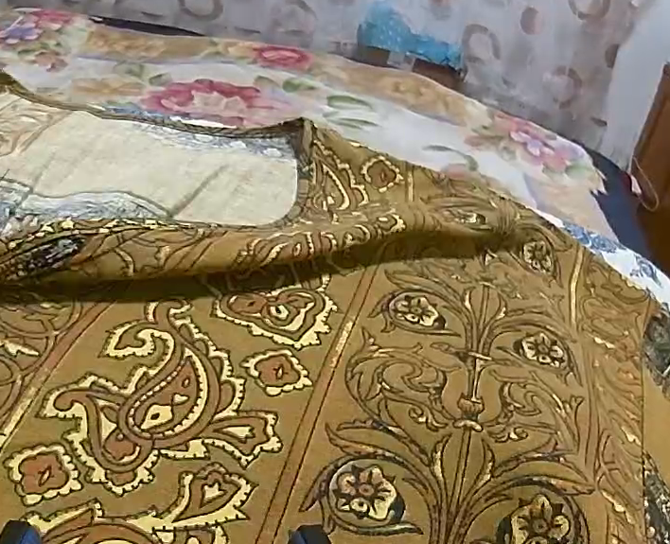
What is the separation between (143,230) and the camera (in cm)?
16.8

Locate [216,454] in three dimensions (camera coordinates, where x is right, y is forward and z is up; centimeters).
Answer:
(-2.7, 13.1, -4.3)

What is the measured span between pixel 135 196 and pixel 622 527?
188mm

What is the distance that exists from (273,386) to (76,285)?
0.064 metres

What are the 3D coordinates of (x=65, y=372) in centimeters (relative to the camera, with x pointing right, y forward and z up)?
(-6.8, 13.6, -2.5)

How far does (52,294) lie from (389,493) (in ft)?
0.354

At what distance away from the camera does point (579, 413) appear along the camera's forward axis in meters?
0.156

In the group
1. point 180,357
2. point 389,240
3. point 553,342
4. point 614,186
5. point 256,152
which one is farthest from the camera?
point 614,186

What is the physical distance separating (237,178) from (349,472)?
0.450ft

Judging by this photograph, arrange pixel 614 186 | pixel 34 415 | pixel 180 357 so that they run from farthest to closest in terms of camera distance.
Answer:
pixel 614 186, pixel 180 357, pixel 34 415

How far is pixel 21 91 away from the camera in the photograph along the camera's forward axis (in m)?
0.272

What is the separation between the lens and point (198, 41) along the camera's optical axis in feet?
4.055

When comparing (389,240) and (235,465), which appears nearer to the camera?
(235,465)

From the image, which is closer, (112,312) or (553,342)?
(112,312)

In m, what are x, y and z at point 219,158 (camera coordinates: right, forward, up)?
(-0.047, 0.244, 0.049)

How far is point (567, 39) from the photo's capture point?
1.728 meters

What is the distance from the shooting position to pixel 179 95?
100.2 cm

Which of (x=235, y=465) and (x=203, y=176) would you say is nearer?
(x=235, y=465)

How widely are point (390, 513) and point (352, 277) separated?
0.087 meters

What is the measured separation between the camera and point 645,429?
166 mm

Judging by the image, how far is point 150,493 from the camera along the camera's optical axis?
11.9 centimetres

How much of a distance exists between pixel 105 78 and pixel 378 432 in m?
1.070

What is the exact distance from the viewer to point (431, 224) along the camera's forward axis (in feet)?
0.709
